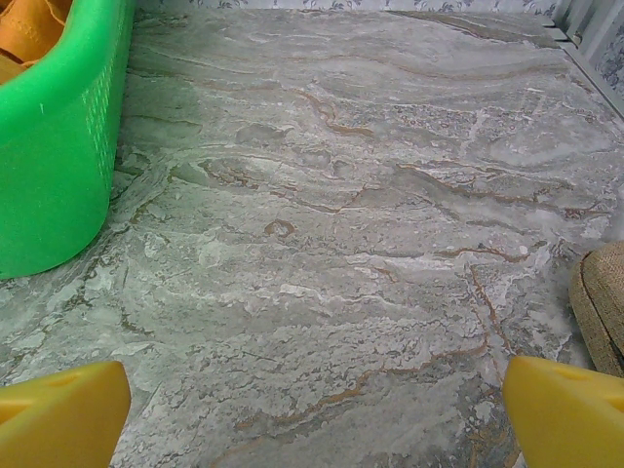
Depth reading at the green basket at (61, 106)? (Unit: centimetres)
=> 11.0 centimeters.
For the green basket at (61, 106), what's the left/right correction for the gripper? (Unit: centimetres)
=> Left by 7.4 centimeters.
Please report the distance between the fingertips and the fabric at (597, 288). (Unit: centimetres)
=> 12.6 centimeters.
